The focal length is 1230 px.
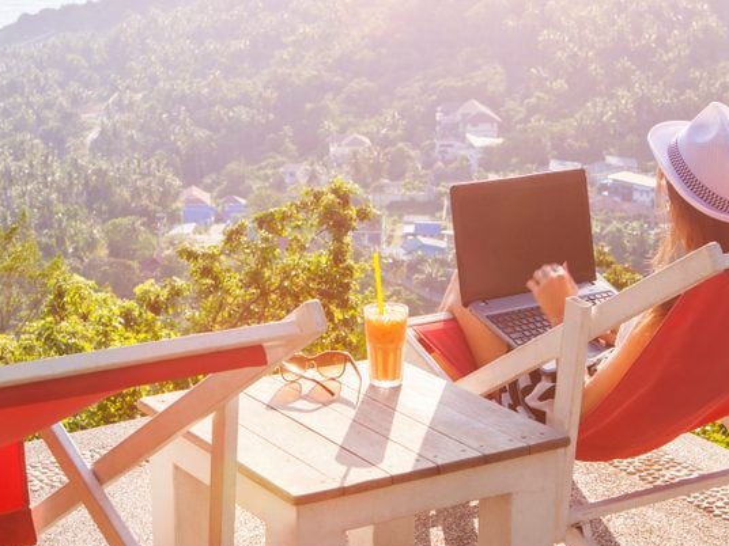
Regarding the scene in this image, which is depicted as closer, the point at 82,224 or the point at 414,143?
the point at 82,224

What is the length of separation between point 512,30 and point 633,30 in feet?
12.3

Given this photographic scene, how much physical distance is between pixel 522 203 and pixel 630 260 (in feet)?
71.1

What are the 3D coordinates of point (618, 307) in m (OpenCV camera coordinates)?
(0.45, 0.06, 2.20)

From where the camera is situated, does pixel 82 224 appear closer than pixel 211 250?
No

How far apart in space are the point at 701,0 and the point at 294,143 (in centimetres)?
1623

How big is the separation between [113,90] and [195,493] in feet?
134

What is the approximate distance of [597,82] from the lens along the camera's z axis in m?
37.7

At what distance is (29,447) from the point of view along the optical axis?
3.58 metres

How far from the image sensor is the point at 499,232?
3.23 meters

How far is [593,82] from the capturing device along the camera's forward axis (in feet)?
124

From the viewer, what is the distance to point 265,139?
37.4 metres

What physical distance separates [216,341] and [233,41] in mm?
41650

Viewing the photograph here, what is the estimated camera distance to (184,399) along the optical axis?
6.57ft

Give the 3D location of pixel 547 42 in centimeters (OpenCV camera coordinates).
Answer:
(573, -724, 3892)

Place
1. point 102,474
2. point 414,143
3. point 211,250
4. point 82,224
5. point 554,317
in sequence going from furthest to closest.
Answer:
1. point 414,143
2. point 82,224
3. point 211,250
4. point 554,317
5. point 102,474

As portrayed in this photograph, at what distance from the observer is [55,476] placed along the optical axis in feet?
10.9

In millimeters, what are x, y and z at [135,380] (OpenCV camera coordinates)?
(-309, 146, 1652)

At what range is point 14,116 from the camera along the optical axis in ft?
131

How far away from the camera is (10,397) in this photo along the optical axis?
5.16 feet

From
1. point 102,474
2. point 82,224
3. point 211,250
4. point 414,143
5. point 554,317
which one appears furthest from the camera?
point 414,143

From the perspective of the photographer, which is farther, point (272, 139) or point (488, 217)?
point (272, 139)

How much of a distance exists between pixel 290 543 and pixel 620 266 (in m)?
5.93
